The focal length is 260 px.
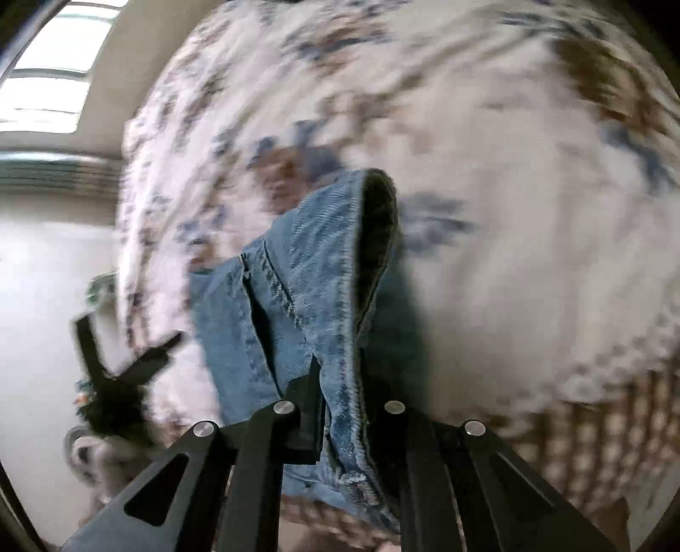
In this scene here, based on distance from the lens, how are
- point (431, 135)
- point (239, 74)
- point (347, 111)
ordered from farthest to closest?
point (239, 74), point (347, 111), point (431, 135)

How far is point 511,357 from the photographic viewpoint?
0.509 ft

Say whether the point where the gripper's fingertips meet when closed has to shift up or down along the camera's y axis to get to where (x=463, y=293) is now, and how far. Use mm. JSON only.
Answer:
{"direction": "up", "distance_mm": 33}

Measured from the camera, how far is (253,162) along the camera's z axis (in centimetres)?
31.1

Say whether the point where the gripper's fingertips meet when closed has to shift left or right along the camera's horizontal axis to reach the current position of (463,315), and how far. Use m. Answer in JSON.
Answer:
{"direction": "right", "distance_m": 0.092}

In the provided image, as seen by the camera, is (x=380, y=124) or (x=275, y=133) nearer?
(x=380, y=124)

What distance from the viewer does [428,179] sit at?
0.620 ft

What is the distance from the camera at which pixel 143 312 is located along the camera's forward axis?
572 mm

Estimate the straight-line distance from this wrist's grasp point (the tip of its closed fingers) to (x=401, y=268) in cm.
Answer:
10.4

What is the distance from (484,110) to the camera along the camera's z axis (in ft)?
0.504

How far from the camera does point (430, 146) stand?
18.5 cm

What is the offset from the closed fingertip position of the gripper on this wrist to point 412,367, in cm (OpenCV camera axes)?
(5.8, 2.7, 6.9)

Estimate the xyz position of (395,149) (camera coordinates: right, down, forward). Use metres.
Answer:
(0.050, -0.120, 0.202)

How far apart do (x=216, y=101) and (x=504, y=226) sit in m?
0.572

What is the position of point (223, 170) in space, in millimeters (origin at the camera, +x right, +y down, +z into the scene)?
(-180, -184, 356)

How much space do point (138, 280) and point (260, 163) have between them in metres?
0.583

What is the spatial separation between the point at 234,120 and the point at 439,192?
1.225 ft

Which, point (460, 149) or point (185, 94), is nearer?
point (460, 149)

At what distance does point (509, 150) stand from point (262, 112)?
13.04 inches

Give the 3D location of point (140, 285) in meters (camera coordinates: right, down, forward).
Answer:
(-0.556, -0.008, 0.588)

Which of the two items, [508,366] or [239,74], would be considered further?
[239,74]

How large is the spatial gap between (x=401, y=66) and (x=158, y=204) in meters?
0.623

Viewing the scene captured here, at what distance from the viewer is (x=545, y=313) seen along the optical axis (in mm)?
141

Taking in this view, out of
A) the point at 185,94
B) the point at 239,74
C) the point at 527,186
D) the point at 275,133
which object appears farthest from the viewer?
the point at 185,94

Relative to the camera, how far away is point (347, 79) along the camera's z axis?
228 millimetres

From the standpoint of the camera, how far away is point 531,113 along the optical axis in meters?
0.132

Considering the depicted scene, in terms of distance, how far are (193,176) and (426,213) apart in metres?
0.447
